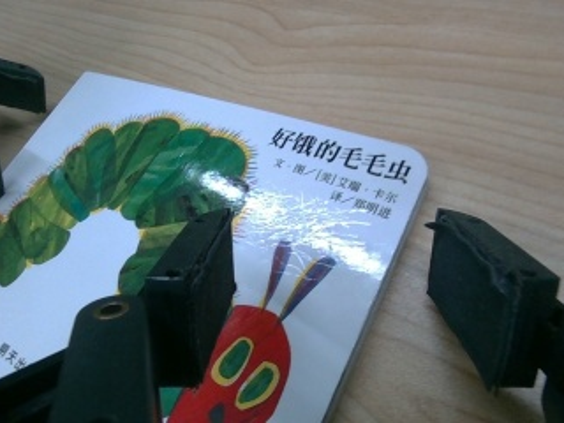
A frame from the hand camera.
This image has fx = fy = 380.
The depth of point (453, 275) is 3 inches.
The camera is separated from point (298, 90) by 7 inches.
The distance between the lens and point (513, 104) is 5 inches.
